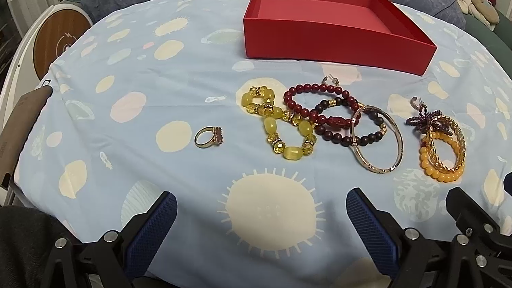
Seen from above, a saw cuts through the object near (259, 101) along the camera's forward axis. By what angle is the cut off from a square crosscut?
about 53 deg
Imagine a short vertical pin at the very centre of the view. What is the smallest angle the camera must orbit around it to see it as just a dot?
about 33 deg
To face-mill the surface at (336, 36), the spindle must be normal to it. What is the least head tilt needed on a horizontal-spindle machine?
about 0 deg
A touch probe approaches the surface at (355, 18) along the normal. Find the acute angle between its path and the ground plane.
about 89 deg
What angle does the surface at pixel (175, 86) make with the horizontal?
about 0 deg
